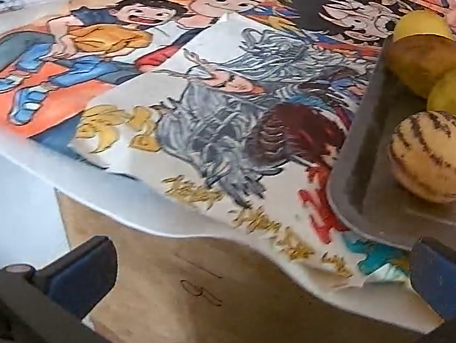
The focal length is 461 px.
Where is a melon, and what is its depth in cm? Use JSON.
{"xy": [434, 156], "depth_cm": 22.8}
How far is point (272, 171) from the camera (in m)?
0.24
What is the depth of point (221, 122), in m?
0.29
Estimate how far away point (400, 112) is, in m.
0.34
